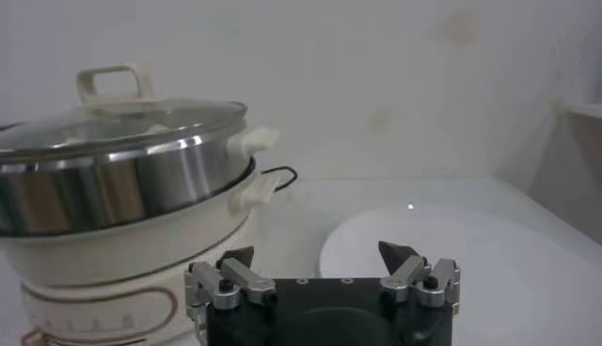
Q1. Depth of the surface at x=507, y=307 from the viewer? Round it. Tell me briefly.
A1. The depth of the surface at x=507, y=307 is 13 inches.

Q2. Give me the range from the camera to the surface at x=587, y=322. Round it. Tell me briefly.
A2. The depth of the surface at x=587, y=322 is 12 inches.

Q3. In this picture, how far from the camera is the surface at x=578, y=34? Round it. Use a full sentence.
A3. The range from the camera to the surface at x=578, y=34 is 24 inches.

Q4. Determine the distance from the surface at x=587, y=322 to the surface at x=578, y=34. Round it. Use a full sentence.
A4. The 3D distance between the surface at x=587, y=322 and the surface at x=578, y=34 comes to 23 inches.

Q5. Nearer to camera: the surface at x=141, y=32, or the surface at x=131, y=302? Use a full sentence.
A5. Of the two, the surface at x=141, y=32 and the surface at x=131, y=302, the one nearest the camera is the surface at x=131, y=302.

